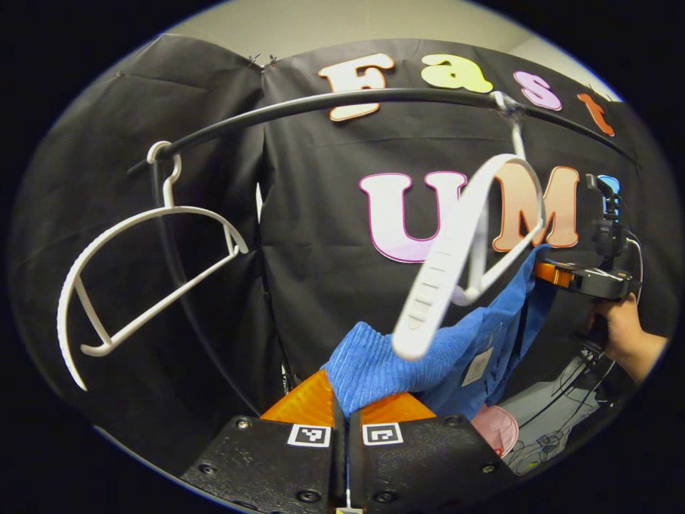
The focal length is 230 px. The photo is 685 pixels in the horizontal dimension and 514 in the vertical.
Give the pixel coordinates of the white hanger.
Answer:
(459, 265)

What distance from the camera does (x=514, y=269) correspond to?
538 mm

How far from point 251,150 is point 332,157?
257mm

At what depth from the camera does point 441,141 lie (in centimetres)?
54.8

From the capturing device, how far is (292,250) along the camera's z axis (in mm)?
735

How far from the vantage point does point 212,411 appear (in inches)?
18.40

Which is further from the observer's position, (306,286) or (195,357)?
(306,286)

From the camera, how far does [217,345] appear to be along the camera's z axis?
1.873 feet

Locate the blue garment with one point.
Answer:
(389,363)

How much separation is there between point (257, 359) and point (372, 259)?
1.948 feet

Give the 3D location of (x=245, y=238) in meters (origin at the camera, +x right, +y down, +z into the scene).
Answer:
(-0.295, -0.066, 0.651)

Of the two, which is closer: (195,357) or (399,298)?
(195,357)

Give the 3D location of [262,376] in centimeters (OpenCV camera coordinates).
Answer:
(-32.2, 53.7, 75.1)

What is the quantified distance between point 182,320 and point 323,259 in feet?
1.523

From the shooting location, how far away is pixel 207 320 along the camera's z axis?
21.11 inches

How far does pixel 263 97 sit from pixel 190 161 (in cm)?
46.3

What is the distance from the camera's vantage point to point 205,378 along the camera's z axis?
47.6 cm

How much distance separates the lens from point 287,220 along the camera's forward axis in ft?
2.328

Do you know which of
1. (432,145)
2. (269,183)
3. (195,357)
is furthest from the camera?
(269,183)
